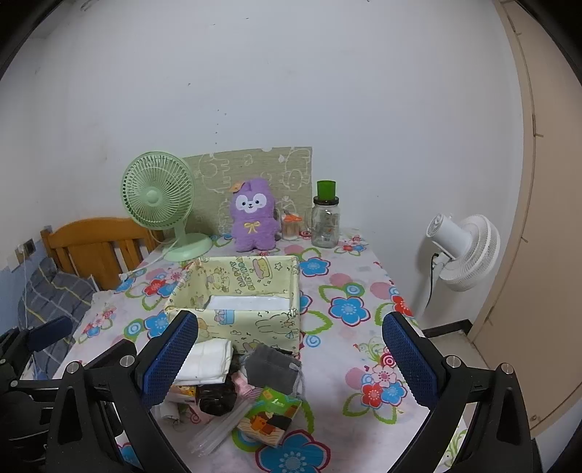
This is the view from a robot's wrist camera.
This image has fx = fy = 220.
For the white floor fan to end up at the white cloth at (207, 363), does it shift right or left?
Left

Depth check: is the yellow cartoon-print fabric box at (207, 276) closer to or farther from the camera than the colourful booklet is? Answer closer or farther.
Farther

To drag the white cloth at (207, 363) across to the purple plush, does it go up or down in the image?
Up

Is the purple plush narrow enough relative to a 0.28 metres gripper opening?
Yes

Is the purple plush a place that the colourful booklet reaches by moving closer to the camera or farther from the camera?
Farther

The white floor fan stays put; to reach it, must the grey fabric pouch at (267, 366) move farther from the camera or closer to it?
Farther

